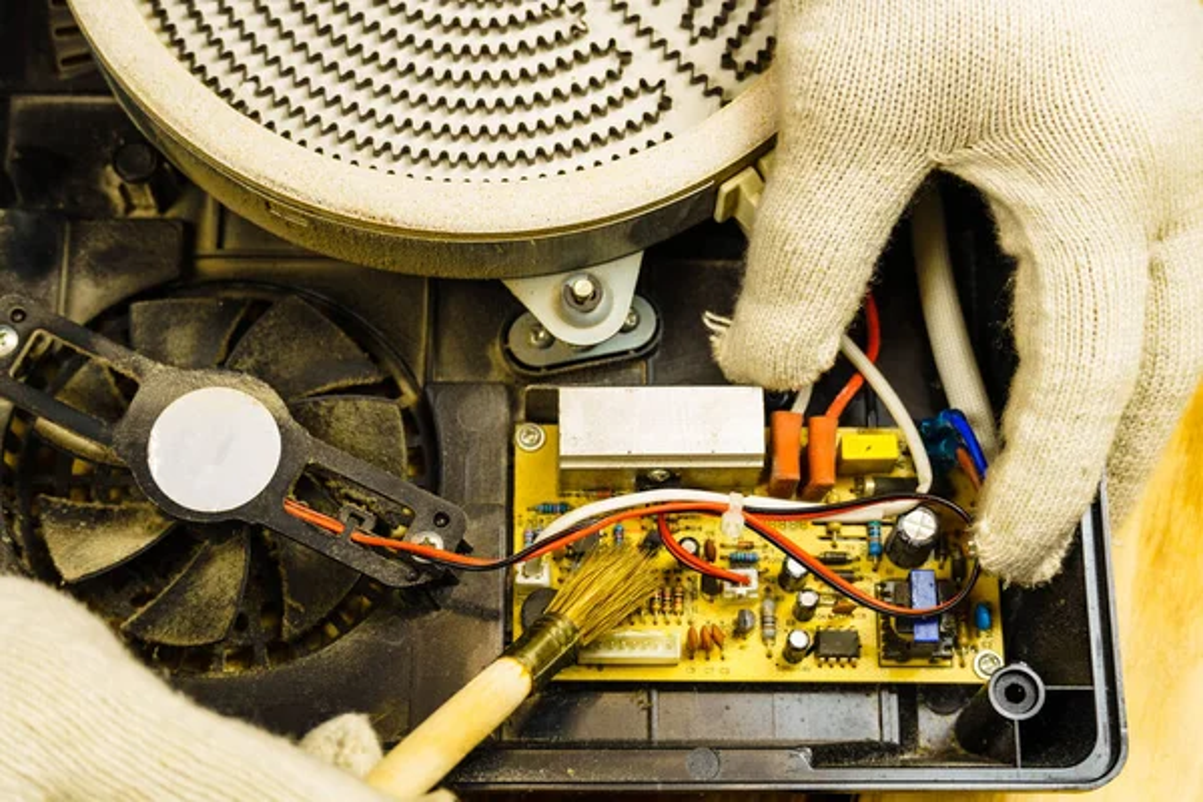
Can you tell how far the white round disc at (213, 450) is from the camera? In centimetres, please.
49.1 cm
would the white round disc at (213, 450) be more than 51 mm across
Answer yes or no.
no
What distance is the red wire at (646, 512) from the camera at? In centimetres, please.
50.0 cm
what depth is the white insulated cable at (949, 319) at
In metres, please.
0.523 m
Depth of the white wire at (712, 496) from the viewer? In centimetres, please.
50.1 cm
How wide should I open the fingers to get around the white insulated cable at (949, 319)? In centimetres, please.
0.9 cm
